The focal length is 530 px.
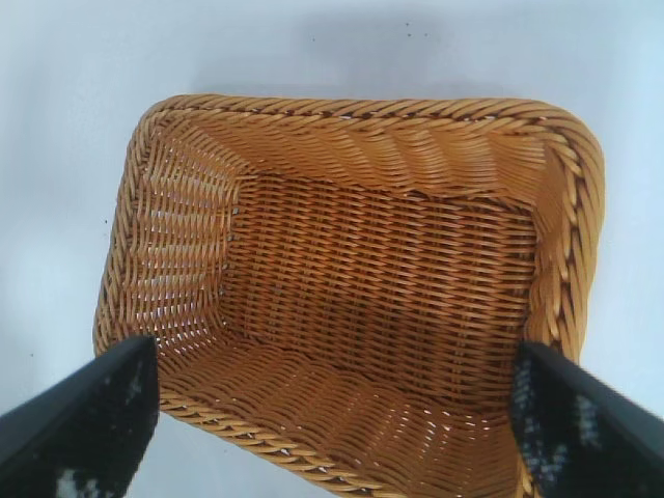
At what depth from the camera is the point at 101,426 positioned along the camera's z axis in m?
0.094

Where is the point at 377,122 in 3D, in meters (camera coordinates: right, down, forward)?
(0.026, -0.058, 0.259)

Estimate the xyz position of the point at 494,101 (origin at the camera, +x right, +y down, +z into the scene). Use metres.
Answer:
(0.074, -0.060, 0.229)

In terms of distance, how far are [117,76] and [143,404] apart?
423mm

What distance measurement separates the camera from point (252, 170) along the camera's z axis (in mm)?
388

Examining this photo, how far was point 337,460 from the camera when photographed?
25.9 centimetres

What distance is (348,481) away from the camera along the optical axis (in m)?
0.246

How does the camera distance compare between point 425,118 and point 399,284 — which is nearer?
point 425,118

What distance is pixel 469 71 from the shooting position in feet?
1.052

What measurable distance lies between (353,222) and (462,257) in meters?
0.077

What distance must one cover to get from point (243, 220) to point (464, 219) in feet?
0.535

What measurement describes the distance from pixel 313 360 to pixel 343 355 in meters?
0.023

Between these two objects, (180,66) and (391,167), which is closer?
(391,167)

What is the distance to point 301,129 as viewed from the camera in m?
0.295

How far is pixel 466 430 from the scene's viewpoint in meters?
0.292

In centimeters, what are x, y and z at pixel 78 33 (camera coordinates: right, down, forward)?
(-22.7, -19.1, 49.6)

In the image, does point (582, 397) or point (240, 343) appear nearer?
point (582, 397)

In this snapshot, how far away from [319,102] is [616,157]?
16.0 centimetres

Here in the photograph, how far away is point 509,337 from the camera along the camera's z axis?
11.46 inches

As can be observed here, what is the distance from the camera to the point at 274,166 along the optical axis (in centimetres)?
37.2

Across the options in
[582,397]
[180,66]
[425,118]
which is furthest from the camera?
[180,66]

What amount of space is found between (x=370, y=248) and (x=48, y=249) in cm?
33.0

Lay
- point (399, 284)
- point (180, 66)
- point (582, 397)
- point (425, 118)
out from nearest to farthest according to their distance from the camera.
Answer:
point (582, 397), point (425, 118), point (399, 284), point (180, 66)
